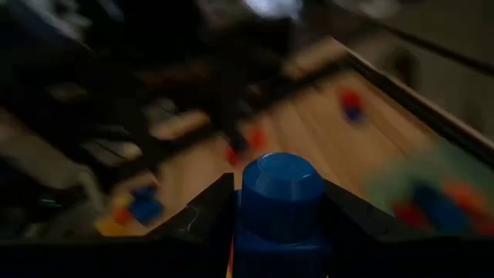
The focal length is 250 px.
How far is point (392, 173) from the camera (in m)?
0.40
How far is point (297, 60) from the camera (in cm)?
77.1
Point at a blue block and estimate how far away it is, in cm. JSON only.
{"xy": [144, 208], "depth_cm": 54.8}
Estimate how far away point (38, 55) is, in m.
0.15
